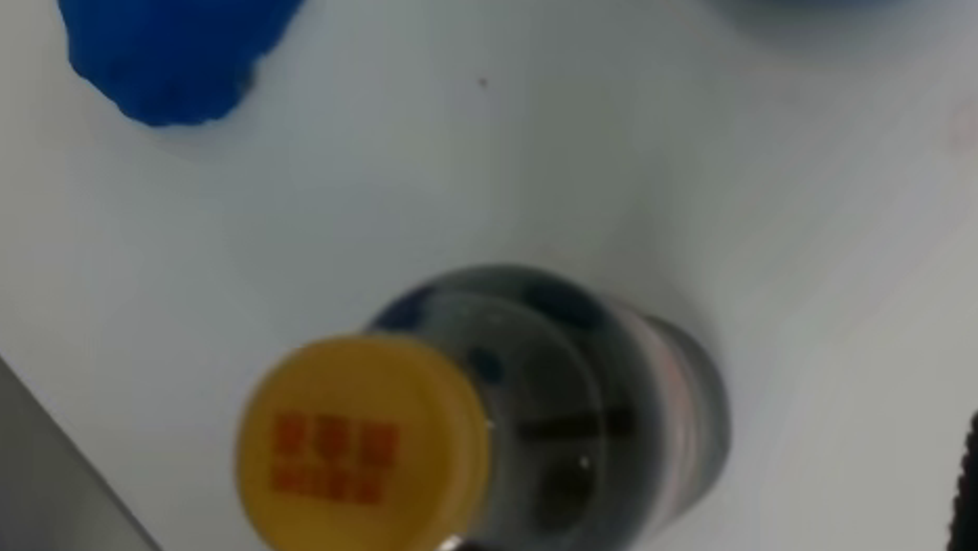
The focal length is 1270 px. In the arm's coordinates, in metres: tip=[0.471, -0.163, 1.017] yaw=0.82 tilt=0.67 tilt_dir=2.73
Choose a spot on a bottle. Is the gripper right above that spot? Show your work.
Bottle: pixel (489, 464)
Where the gripper would land: (611, 489)
Error right in the picture: about -0.012 m
Error up in the picture: about 0.004 m
Picture right, in the arm's axes = (cos(yaw), sin(yaw)) = (cos(0.82), sin(0.82)) = (0.682, 0.731)
Picture up, in the arm's axes = (-sin(yaw), cos(yaw)) = (-0.731, 0.682)
Move = error right * picture right + error up * picture up = -0.012 * (0.682, 0.731) + 0.004 * (-0.731, 0.682) = (-0.011, -0.006) m
Target = tip + move = (0.471, -0.163) + (-0.011, -0.006) = (0.460, -0.169) m
Length of the move = sqrt((-0.011)^2 + (-0.006)^2) = 0.013 m
Lined up (within 0.02 m)? 0.013 < 0.02, so yes
